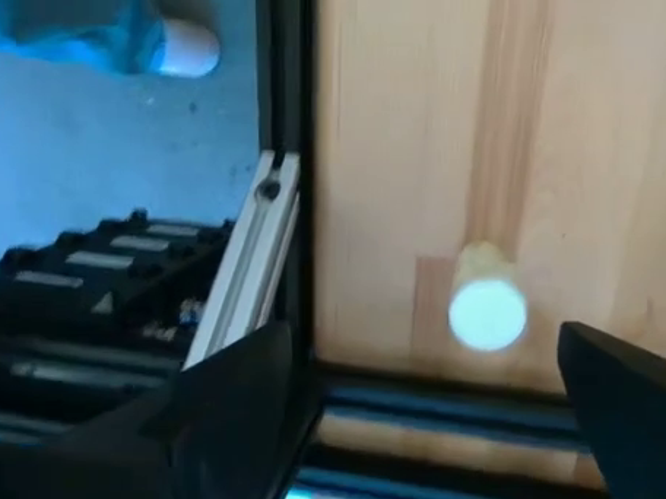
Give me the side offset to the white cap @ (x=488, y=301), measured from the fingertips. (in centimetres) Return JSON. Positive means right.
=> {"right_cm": 2.3}
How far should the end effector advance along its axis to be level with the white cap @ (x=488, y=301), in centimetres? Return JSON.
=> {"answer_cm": 5.0}
